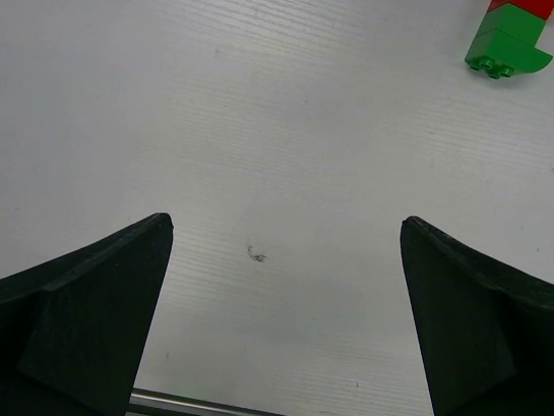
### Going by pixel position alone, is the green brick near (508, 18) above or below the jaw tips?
above

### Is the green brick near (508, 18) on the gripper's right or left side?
right

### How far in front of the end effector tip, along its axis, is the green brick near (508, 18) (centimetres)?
17.6

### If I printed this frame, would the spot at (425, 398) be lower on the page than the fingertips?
yes

